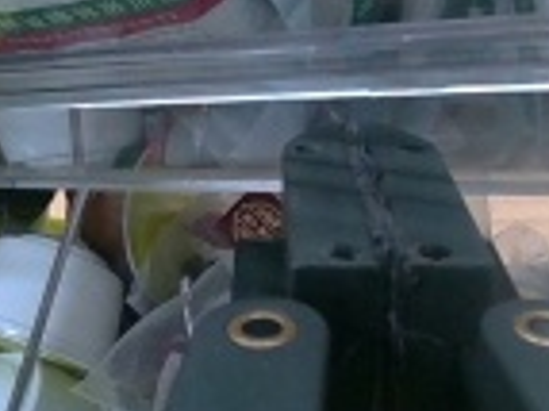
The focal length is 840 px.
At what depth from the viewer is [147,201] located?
9.10 inches

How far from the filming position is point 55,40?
13.6 cm

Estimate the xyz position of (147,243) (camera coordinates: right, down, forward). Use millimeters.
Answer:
(-35, 10, 231)

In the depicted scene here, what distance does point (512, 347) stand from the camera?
6.9cm

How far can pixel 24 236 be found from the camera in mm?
231

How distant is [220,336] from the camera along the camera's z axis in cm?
7.2

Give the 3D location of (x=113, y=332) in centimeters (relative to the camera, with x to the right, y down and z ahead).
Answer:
(-4.2, 3.3, 22.4)

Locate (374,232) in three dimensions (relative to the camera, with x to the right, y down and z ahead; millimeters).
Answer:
(10, 3, 88)

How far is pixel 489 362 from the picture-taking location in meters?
0.070

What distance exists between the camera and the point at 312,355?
0.070 m

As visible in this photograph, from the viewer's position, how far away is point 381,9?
0.450 feet

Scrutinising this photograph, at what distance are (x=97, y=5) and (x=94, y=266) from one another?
0.392 feet

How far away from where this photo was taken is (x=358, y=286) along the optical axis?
82 mm
